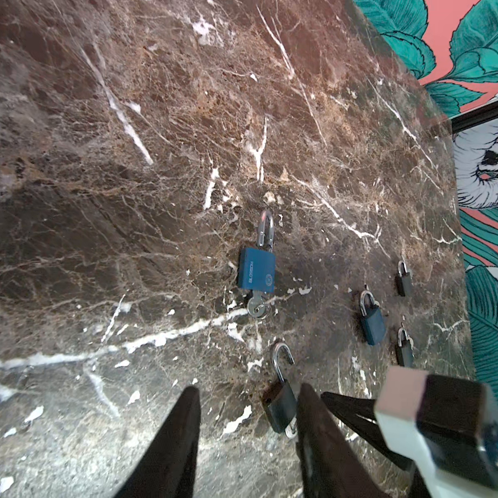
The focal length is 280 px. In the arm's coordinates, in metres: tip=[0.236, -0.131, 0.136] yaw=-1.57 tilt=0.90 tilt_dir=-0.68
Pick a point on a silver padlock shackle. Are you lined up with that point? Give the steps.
Silver padlock shackle: pixel (279, 345)
Spot straight below the gripper: (125, 349)
Gap right in the picture ≈ 0.144 m
Gap up in the picture ≈ -0.012 m
Picture right, in the arm's axes = (cos(yaw), sin(yaw)) = (cos(-1.57), sin(-1.57)) = (0.001, -1.000)
Picture up, in the arm's axes = (-sin(yaw), cos(yaw)) = (1.000, 0.001)
Move = gap right × picture right + gap up × picture up = 0.144 × (0.001, -1.000) + (-0.012) × (1.000, 0.001) = (-0.012, -0.144) m
Target = tip + move = (0.236, -0.131) + (-0.012, -0.144) = (0.224, -0.275) m
Distance to move = √((-0.012)² + (-0.144)²) = 0.144 m
Lined up (within 0.02 m)? 0.144 ≥ 0.02, so no
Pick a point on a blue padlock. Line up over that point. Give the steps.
Blue padlock: pixel (373, 325)
Spot straight below the gripper: (125, 349)
Gap right in the picture ≈ 0.300 m
Gap up in the picture ≈ -0.002 m
Picture right, in the arm's axes = (cos(yaw), sin(yaw)) = (cos(-1.57), sin(-1.57)) = (0.001, -1.000)
Picture up, in the arm's axes = (-sin(yaw), cos(yaw)) = (1.000, 0.001)
Move = gap right × picture right + gap up × picture up = 0.300 × (0.001, -1.000) + (-0.002) × (1.000, 0.001) = (-0.002, -0.300) m
Target = tip + move = (0.236, -0.131) + (-0.002, -0.300) = (0.234, -0.431) m
Distance to move = √((-0.002)² + (-0.300)²) = 0.300 m
Already lined up (within 0.02 m)? 0.300 ≥ 0.02, so no
